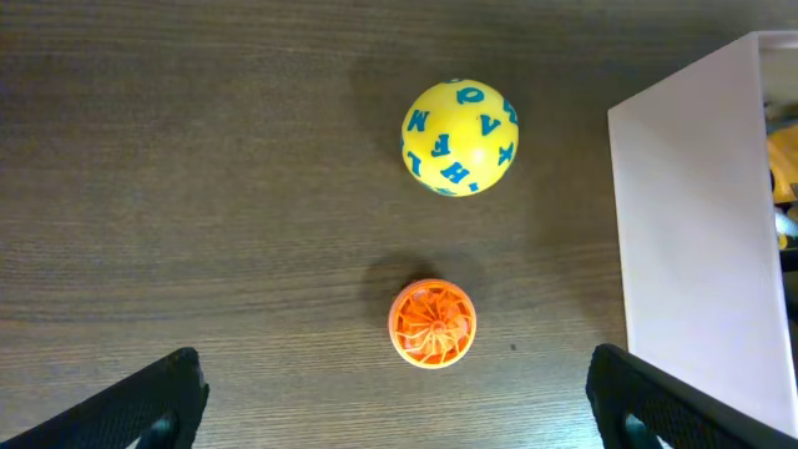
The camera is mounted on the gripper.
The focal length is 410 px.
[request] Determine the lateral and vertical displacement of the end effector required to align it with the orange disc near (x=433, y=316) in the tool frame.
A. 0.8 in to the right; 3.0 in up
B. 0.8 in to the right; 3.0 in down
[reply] B
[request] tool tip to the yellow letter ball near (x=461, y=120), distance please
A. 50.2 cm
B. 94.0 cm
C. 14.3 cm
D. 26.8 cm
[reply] C
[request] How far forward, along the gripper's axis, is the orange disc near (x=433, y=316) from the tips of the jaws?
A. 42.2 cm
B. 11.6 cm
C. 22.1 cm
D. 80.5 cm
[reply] B
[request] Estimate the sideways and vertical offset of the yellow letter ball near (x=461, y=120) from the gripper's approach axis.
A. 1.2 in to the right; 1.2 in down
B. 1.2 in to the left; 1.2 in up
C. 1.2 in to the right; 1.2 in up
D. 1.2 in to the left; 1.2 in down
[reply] C
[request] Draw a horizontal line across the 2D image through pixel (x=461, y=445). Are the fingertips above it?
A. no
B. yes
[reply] B
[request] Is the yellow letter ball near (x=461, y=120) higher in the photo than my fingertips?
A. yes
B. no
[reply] A
